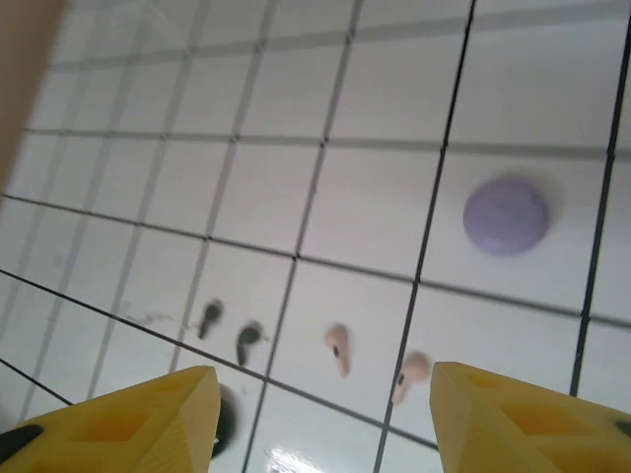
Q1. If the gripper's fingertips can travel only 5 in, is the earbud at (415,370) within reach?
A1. Nope

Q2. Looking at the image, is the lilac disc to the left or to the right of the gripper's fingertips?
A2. right

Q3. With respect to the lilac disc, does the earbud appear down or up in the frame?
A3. down

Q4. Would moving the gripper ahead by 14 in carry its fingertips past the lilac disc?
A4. Yep

